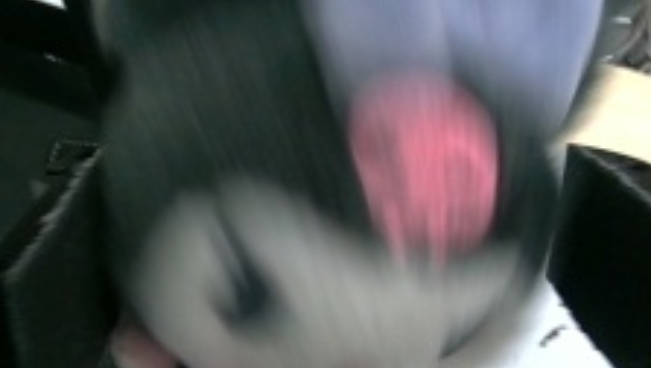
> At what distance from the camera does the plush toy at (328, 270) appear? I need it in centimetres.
8.5 centimetres
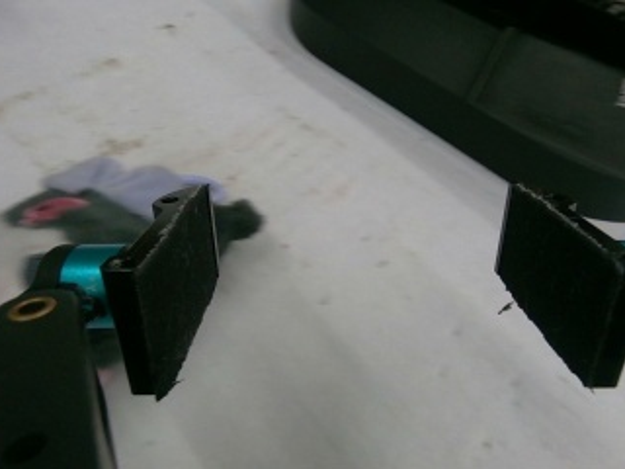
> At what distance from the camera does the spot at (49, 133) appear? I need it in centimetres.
22.5 centimetres
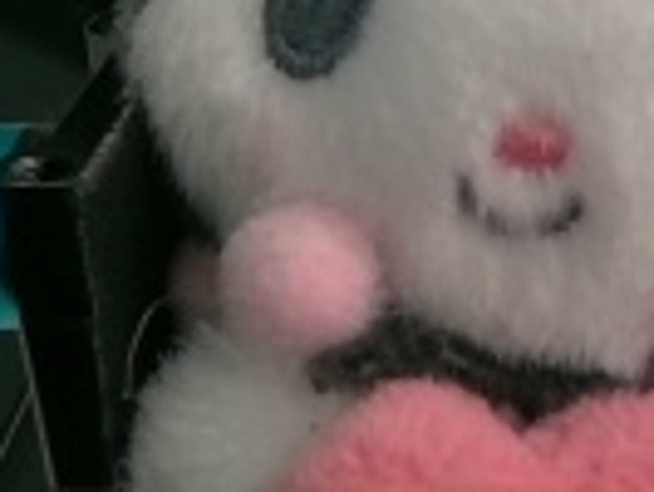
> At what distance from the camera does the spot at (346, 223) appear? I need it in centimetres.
7.6 centimetres
